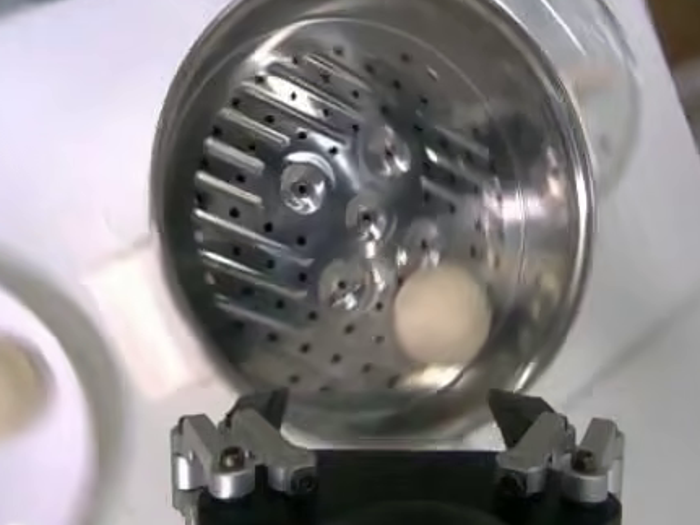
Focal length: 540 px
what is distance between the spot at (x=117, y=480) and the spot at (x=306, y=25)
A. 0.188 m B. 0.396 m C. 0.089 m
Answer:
B. 0.396 m
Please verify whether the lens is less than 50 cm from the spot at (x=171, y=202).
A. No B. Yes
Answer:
B. Yes
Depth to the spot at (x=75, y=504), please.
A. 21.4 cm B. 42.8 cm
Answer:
B. 42.8 cm
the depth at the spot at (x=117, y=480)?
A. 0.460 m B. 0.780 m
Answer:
A. 0.460 m
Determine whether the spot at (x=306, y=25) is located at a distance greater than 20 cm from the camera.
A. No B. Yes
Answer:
B. Yes
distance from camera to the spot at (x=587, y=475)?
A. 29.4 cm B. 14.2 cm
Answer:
B. 14.2 cm
